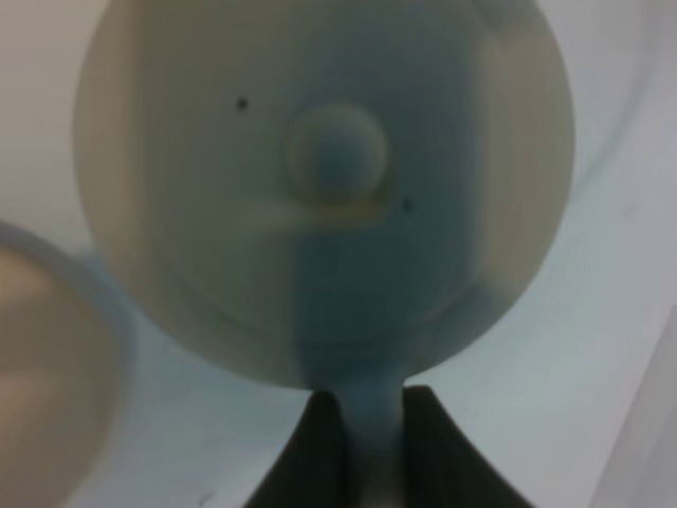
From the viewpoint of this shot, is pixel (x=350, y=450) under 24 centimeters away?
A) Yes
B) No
A) Yes

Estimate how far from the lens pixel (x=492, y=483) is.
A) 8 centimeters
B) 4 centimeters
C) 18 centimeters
A) 8 centimeters

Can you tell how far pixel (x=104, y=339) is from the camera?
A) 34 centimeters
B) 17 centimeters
B) 17 centimeters

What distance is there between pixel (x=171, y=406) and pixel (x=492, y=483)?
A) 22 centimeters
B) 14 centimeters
B) 14 centimeters

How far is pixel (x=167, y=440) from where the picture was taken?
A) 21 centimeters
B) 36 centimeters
A) 21 centimeters

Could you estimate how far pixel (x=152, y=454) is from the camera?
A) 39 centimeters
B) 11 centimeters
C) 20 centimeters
C) 20 centimeters

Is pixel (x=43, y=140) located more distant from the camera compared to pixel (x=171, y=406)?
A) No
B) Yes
A) No

